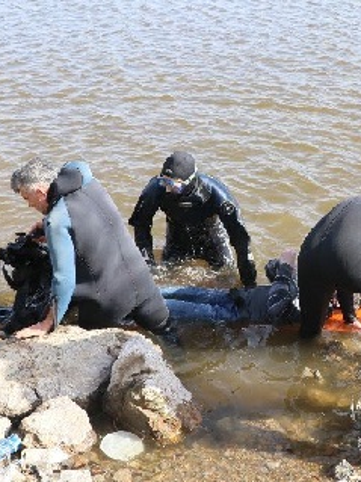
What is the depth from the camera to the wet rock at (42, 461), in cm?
399.8
